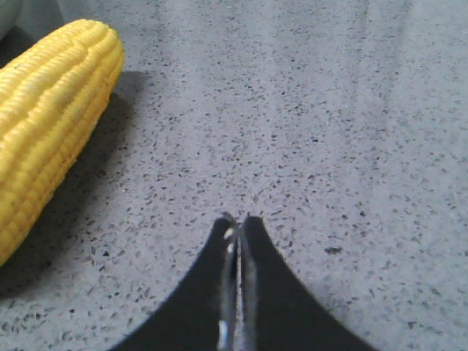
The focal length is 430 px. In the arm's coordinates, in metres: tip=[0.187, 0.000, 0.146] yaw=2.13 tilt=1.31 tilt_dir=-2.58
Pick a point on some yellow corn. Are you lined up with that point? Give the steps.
Yellow corn: pixel (24, 127)
Going straight down, the gripper lands at: (247, 325)
Offset right in the image ≈ -0.077 m
Offset up in the image ≈ 0.054 m
Image right, in the arm's axes = (cos(yaw), sin(yaw)) = (cos(2.13), sin(2.13)) = (-0.531, 0.848)
Image up, in the arm's axes = (-sin(yaw), cos(yaw)) = (-0.848, -0.531)
Move = offset right * image right + offset up * image up = -0.077 * (-0.531, 0.848) + 0.054 * (-0.848, -0.531) = (-0.005, -0.094) m
Goal = tip + move = (0.187, 0.000) + (-0.005, -0.094) = (0.182, -0.094) m
Length of the move = sqrt((-0.005)^2 + (-0.094)^2) = 0.094 m
Lined up (within 0.02 m)? 0.094 >= 0.02, so no
